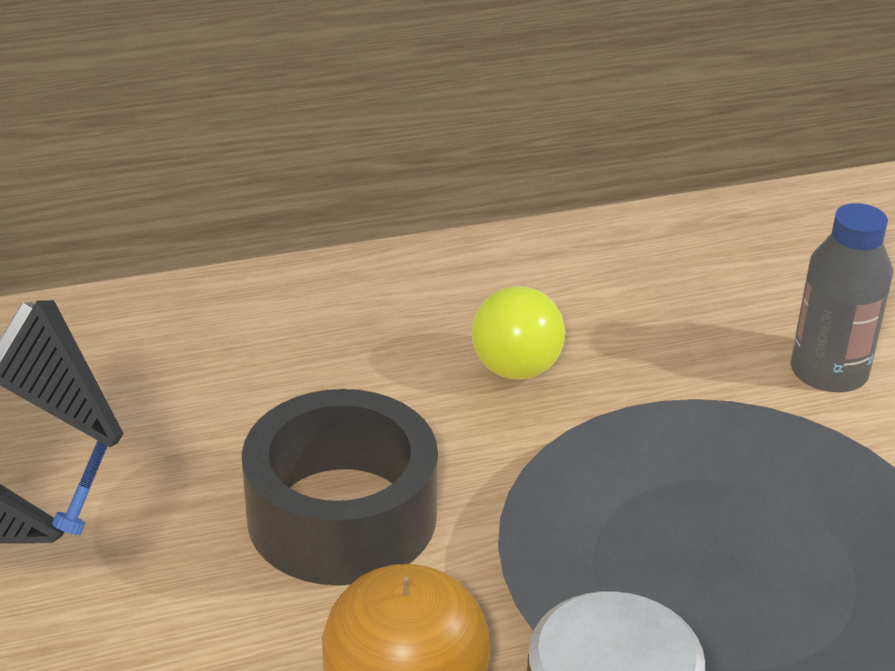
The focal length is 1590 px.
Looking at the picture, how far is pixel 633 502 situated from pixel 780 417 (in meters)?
0.11

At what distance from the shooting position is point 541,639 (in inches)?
26.37

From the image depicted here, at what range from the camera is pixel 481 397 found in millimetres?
966

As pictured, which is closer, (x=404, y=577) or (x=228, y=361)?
(x=404, y=577)

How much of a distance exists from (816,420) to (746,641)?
0.19 meters

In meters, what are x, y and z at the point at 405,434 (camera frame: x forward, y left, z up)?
(0.867, 0.023, -0.054)

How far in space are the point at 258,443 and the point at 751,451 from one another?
0.28 metres

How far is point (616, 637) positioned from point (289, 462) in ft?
0.91

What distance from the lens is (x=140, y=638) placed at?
0.81 m

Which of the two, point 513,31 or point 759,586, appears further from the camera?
point 513,31

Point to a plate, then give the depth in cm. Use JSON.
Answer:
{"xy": [715, 531], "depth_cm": 87.2}

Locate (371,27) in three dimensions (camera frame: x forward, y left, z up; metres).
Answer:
(2.762, 0.131, 0.534)

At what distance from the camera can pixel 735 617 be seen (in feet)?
2.70

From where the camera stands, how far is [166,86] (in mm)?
2585

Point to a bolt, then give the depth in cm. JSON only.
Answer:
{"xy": [71, 516], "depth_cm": 61.8}

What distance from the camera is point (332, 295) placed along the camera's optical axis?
1.04 meters

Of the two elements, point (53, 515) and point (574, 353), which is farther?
point (574, 353)

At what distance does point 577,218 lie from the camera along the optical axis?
1.12 m

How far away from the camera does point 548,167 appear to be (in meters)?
2.41
